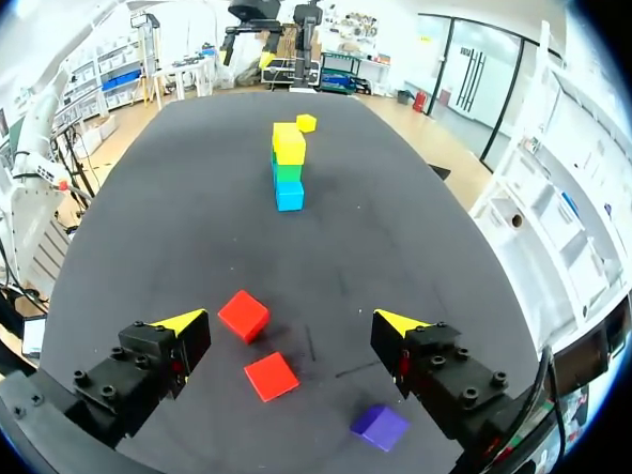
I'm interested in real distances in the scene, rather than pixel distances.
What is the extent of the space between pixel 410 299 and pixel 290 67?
12.939ft

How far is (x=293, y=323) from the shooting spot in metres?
0.196

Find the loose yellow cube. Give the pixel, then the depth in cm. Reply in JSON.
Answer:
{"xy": [305, 121], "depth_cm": 43.7}

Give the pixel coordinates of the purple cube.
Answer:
(379,426)

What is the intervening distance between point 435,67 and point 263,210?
5.138m

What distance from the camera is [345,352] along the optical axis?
18.5 centimetres

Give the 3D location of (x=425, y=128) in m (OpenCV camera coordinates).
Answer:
(1.799, -1.729, 3.060)

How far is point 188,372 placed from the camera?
0.226 ft

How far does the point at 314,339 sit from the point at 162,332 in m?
0.150

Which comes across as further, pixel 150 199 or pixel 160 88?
pixel 160 88

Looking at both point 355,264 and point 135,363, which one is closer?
point 135,363

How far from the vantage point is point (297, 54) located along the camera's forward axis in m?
1.939

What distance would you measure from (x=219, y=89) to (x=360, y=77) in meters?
2.819

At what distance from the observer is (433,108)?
370.2 cm

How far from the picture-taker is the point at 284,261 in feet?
0.780

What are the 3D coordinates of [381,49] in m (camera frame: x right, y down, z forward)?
(1.455, -3.866, 3.351)

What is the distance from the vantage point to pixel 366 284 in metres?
0.235

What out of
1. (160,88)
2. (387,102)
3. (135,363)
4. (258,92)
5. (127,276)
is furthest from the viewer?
(387,102)

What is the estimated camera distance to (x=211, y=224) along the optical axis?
10.00 inches
